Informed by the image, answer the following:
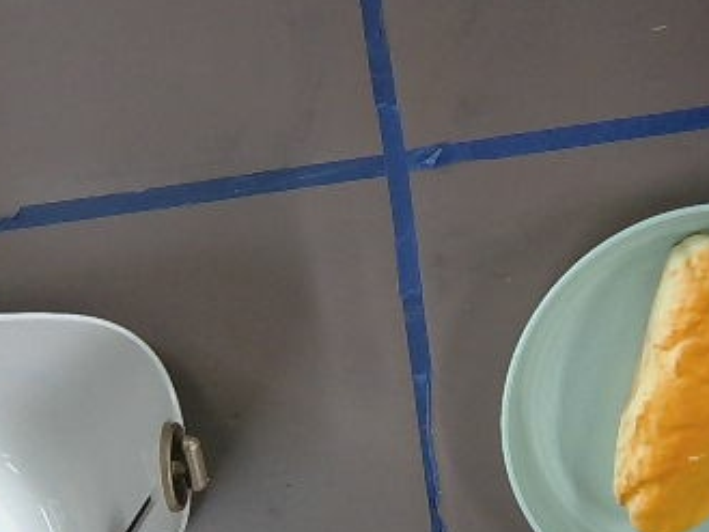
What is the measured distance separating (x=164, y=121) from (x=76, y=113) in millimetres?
40

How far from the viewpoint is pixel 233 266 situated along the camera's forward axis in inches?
18.55

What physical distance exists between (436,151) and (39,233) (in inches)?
7.39

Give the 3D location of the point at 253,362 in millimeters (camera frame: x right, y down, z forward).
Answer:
(-48, 47, 479)

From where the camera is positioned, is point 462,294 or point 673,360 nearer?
point 673,360

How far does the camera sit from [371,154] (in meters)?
0.460

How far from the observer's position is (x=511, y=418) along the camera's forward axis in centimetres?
46.1

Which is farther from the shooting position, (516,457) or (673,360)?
(516,457)

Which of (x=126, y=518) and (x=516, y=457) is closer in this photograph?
(x=126, y=518)

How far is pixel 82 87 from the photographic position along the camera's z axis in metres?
0.459

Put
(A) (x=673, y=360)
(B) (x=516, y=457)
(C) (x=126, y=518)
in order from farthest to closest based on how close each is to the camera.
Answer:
(B) (x=516, y=457), (A) (x=673, y=360), (C) (x=126, y=518)

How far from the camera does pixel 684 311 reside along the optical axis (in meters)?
0.432

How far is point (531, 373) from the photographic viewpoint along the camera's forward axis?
1.517 feet

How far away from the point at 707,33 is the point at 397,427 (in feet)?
0.763

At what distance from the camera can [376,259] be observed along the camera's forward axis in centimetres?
46.9

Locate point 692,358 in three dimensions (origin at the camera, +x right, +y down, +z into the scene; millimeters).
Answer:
(148, 40, 428)

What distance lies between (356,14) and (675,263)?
7.14 inches

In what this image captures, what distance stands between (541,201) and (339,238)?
96 mm

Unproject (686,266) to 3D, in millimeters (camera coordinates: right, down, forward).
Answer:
(148, 0, 438)

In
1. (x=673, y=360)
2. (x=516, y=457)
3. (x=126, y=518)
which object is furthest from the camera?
(x=516, y=457)

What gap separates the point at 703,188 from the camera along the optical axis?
0.458m

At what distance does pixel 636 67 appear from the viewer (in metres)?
0.449

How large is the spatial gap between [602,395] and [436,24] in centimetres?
19.0
